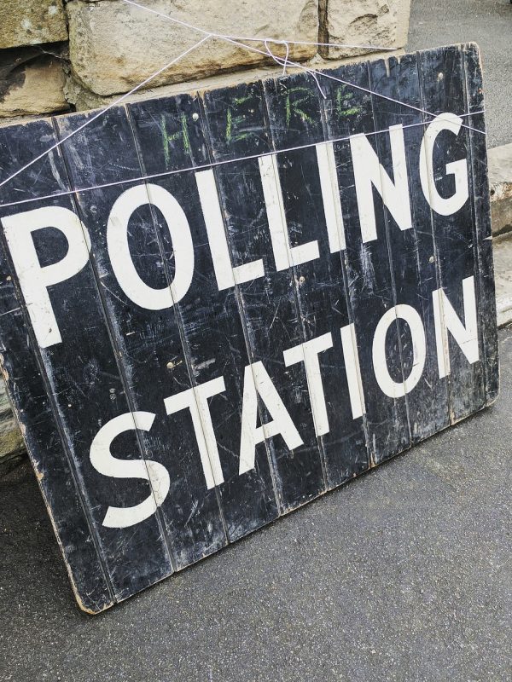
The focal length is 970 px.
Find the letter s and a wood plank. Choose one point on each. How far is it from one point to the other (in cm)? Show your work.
Letter s: at (129, 469), depth ~ 130.4 cm
Wood plank: at (146, 329), depth ~ 128.4 cm
Difference in the image plane ~ 18.9 cm
Depth difference = 130.4 - 128.4 = 2.0 cm
Total distance = sqrt(difference in the image plane**2 + depth difference**2) = sqrt(18.9**2 + 2.0**2) = 19.0 cm
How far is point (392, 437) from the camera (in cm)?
153.2
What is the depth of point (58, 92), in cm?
139.0
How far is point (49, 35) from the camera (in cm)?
132.9
